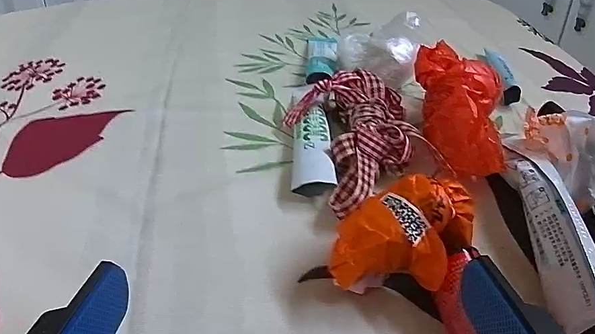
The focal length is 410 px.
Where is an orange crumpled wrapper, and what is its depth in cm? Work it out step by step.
Pixel: (399, 234)
Endpoints: (400, 273), (402, 177)
Size in pixels = √((402 - 400)² + (273 - 177)²) = 96 px
True size ≈ 3.4 cm
Depth = focal length · true size / size in pixels = 410 · 3.4 / 96 = 14.5 cm
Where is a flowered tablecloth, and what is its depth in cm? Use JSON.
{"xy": [153, 171], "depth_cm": 20.0}
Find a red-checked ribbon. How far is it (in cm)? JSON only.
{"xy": [365, 137], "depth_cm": 19.9}
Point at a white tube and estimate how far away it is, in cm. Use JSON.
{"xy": [560, 238], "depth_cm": 14.1}
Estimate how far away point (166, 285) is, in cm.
14.9
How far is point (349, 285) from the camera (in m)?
0.141
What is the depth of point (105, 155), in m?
0.208
